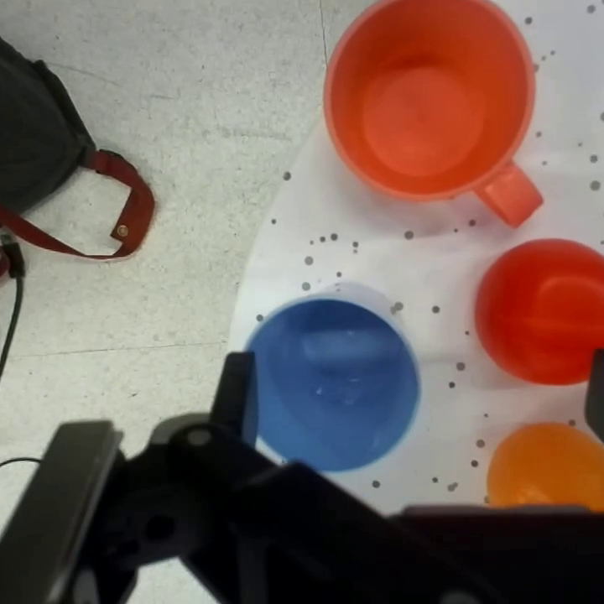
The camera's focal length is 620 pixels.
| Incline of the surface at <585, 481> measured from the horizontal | 31° |
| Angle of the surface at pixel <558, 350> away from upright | 84° |
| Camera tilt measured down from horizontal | 76° |
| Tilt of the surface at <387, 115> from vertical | 81° |
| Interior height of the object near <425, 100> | 0.038m |
